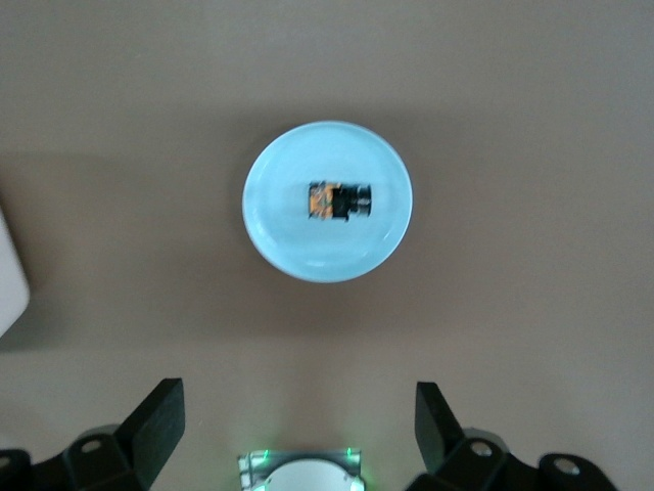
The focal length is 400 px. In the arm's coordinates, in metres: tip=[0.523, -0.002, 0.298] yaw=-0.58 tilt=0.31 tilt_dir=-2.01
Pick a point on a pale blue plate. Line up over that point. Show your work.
Pale blue plate: pixel (314, 250)
Where the gripper would land: (304, 190)
Error right in the image ~ 0.009 m
Error up in the image ~ -0.074 m
Image right, in the arm's axes = (cos(yaw), sin(yaw)) = (cos(-0.58), sin(-0.58)) = (0.836, -0.548)
Image up, in the arm's axes = (-sin(yaw), cos(yaw)) = (0.548, 0.836)
Move = error right * image right + error up * image up = 0.009 * (0.836, -0.548) + (-0.074) * (0.548, 0.836) = (-0.033, -0.067) m
Goal = tip + move = (0.523, -0.002) + (-0.033, -0.067) = (0.490, -0.069) m
Distance to move = sqrt((-0.033)**2 + (-0.067)**2) = 0.075 m
Lined up to begin with (within 0.02 m)? 0.075 >= 0.02, so no
